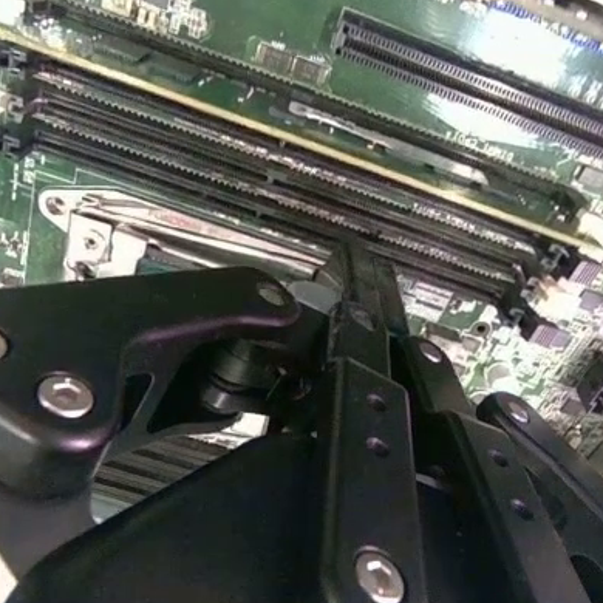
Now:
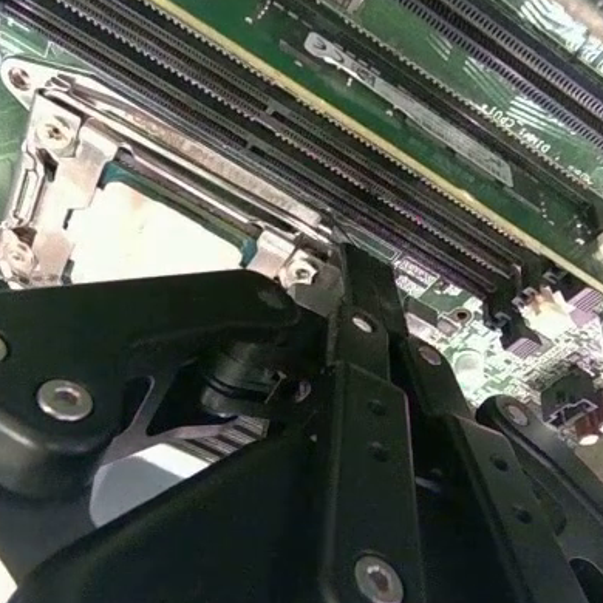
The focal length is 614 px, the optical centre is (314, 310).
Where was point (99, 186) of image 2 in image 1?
hidden
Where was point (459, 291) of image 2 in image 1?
[473, 304]
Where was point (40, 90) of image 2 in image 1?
[74, 210]
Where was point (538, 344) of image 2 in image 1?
[555, 329]
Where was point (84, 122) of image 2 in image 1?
[114, 229]
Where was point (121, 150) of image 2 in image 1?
[149, 246]
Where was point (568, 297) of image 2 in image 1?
[568, 275]
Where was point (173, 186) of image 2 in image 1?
[197, 266]
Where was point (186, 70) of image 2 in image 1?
[194, 163]
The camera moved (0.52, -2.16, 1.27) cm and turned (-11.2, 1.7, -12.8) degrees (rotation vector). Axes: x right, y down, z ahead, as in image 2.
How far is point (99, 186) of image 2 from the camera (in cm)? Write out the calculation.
Match in image 1: hidden, so can't triangulate
Estimated depth ≈ 15.5 cm
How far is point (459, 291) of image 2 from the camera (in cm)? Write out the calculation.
Match in image 1: (473, 304)
Lens distortion: small
Without the rotation = (473, 304) rotated by (11.2, -1.7, 12.8) degrees = (467, 218)
Parallax in y = 218 - 291 = -73 px
Pixels from centre = 218 - 310 = -92 px
Depth = (focal length × move down - pixels from centre × move ahead) / parallax = (614 × (-2.16) - (-92) × 1.27) / (-73) = (-1326.24 - (-116.84)) / (-73) = -1209.4 / (-73) = 16.6 cm
